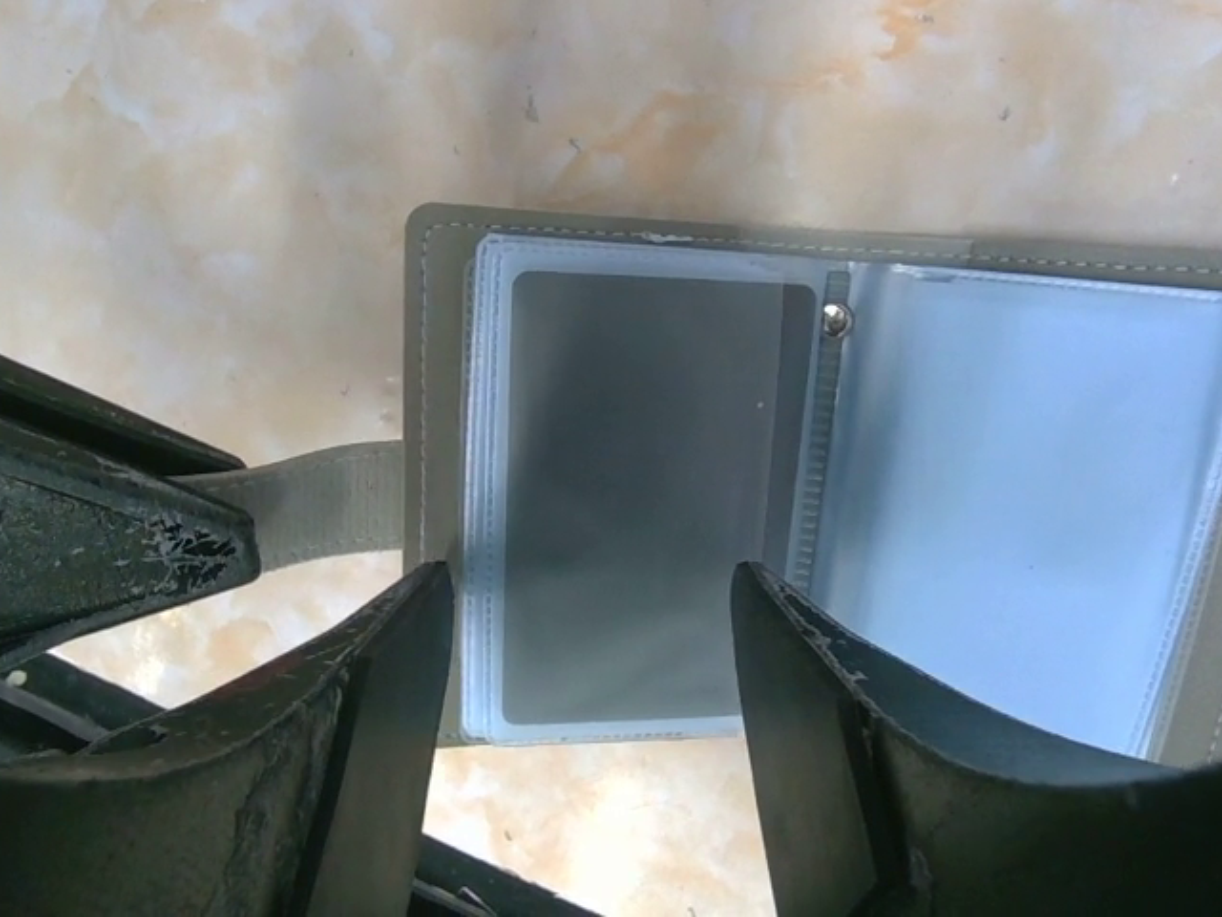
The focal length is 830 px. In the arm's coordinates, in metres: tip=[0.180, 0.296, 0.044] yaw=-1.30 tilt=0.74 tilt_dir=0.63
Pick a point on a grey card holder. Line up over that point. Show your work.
Grey card holder: at (991, 428)
Spot straight below the gripper: (598, 571)
Error right in the image ≈ 0.067 m
Error up in the image ≈ 0.028 m
Image right, in the arm's axes = (cos(yaw), sin(yaw)) = (cos(-1.30), sin(-1.30)) = (0.267, -0.964)
Image up, in the arm's axes = (-sin(yaw), cos(yaw)) = (0.964, 0.267)
Move = error right × image right + error up × image up = 0.067 × (0.267, -0.964) + 0.028 × (0.964, 0.267) = (0.045, -0.057) m
Target = tip + move = (0.180, 0.296) + (0.045, -0.057) = (0.225, 0.239) m
Length of the move = √(0.045² + (-0.057)²) = 0.073 m
Lined up already (within 0.02 m)? 0.073 ≥ 0.02, so no
